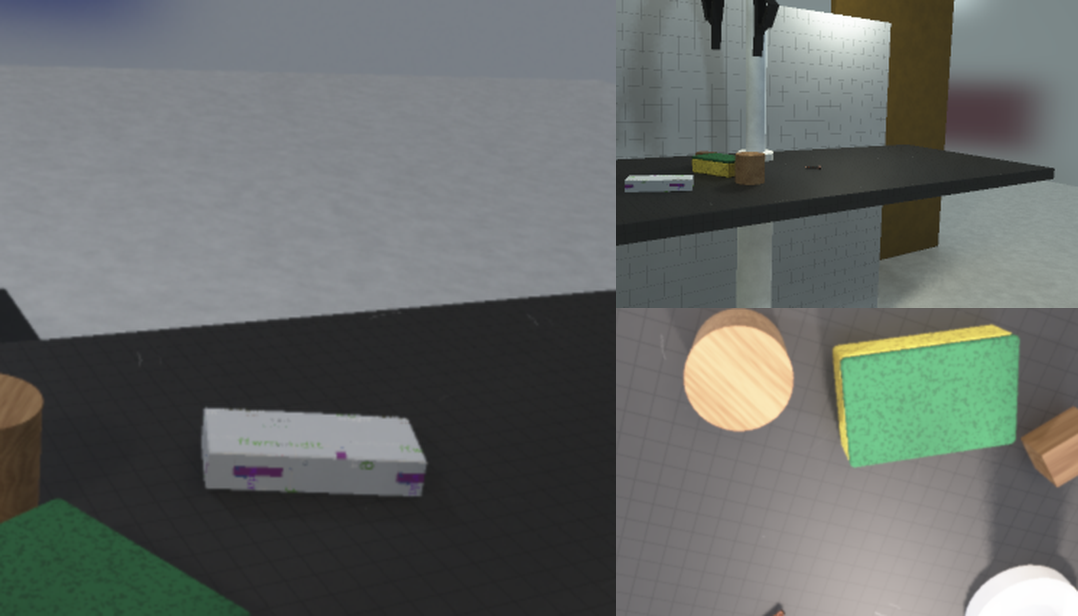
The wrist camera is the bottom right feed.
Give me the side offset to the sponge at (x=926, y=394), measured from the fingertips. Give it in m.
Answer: 0.053 m right
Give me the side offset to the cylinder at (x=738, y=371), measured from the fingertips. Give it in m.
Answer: 0.051 m left
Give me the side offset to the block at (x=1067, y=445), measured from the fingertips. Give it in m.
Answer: 0.148 m right
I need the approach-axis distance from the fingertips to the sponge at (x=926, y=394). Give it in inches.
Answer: around 8.5 in
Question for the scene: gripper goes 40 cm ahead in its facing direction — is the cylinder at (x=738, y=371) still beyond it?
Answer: no
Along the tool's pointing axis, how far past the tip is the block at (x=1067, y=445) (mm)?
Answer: around 236 mm
